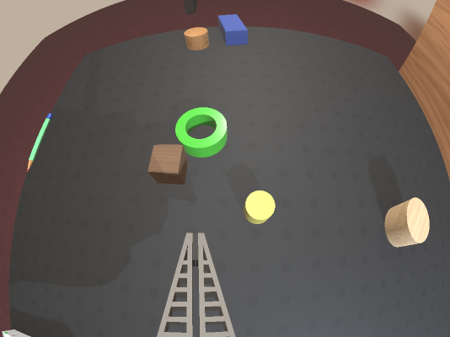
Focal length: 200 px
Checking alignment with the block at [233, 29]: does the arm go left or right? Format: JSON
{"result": "right"}
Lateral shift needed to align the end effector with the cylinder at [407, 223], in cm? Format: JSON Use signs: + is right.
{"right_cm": 20.3}
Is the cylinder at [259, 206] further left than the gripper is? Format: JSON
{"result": false}
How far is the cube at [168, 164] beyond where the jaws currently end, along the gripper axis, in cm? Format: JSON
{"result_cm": 7.1}
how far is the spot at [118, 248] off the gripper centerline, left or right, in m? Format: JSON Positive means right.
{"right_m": -0.078}
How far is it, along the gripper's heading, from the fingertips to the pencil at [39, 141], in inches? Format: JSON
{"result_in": 7.0}
